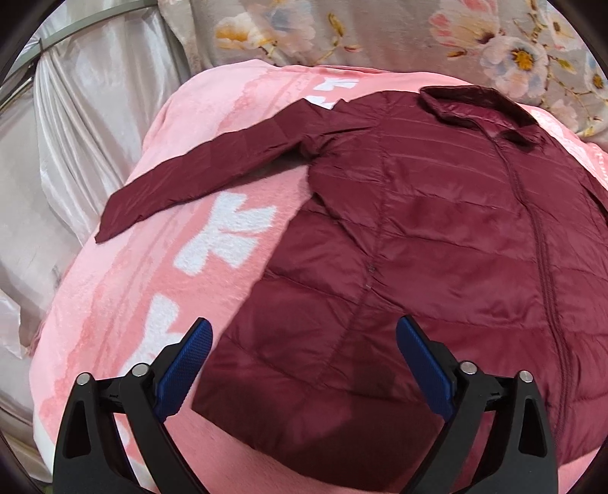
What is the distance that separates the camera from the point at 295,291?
6.64 inches

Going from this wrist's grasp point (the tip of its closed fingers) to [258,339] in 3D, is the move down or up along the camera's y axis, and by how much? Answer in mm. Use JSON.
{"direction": "down", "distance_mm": 22}

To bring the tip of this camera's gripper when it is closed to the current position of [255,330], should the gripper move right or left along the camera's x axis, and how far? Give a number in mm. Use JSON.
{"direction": "left", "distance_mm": 33}

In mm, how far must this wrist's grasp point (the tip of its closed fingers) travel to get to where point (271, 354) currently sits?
39

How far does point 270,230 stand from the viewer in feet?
0.736

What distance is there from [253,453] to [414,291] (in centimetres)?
16.2

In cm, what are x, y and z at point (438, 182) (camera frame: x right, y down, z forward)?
(13.8, -7.6, 20.9)

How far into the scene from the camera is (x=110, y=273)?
0.244 m

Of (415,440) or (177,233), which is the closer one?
(415,440)

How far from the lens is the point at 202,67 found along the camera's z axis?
1.521 feet

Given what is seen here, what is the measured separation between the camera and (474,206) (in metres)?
0.183

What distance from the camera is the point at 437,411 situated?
0.061 m

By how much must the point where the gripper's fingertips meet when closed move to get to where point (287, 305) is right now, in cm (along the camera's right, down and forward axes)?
(-1.2, 0.1, 3.2)

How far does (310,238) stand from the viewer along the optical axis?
18.8cm

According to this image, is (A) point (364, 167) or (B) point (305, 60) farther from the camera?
(B) point (305, 60)

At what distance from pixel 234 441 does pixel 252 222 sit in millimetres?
200

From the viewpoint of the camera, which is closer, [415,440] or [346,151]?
[415,440]

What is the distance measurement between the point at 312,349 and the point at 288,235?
0.096m

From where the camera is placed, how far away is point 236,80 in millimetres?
411

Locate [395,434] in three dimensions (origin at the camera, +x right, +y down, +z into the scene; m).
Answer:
(0.047, 0.093, 0.090)

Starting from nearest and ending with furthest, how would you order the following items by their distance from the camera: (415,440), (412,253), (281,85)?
1. (415,440)
2. (412,253)
3. (281,85)

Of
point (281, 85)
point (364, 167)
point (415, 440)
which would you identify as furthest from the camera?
point (281, 85)

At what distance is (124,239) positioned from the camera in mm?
278

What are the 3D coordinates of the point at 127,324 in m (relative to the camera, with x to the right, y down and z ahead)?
(-0.191, 0.075, 0.193)

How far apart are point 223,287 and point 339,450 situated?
15.9cm

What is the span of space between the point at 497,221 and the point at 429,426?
0.615 ft

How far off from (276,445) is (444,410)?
3.58 inches
